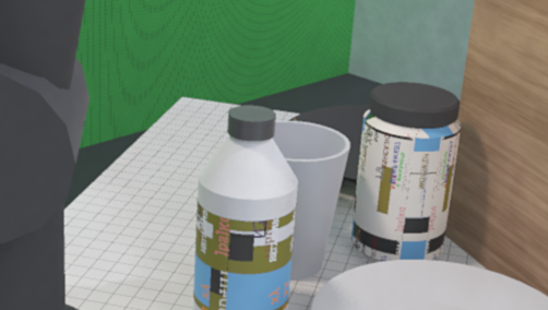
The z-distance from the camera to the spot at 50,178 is 51.1 centimetres.
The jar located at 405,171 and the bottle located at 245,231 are 16.0 centimetres apart.
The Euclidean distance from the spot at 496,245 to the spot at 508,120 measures 9.6 centimetres.
